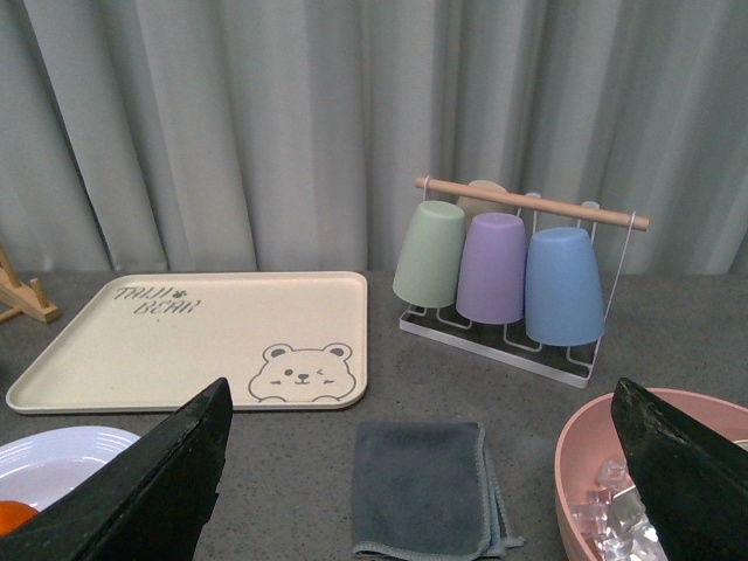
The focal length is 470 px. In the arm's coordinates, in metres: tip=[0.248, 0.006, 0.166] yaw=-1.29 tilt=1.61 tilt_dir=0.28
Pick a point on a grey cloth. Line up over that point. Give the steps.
Grey cloth: at (427, 499)
Where the gripper would land: below the image
Error right in the image ≈ 0.027 m
Error up in the image ≈ 0.175 m
Image right, in the arm's axes = (cos(yaw), sin(yaw)) = (cos(-1.29), sin(-1.29)) = (0.277, -0.961)
Image up, in the arm's axes = (-sin(yaw), cos(yaw)) = (0.961, 0.277)
Move = error right × image right + error up × image up = 0.027 × (0.277, -0.961) + 0.175 × (0.961, 0.277) = (0.176, 0.023) m
Target = tip + move = (0.248, 0.006) + (0.176, 0.023) = (0.424, 0.029) m
Distance to move = √(0.176² + 0.023²) = 0.177 m
Lined up already (within 0.02 m)? 0.177 ≥ 0.02, so no
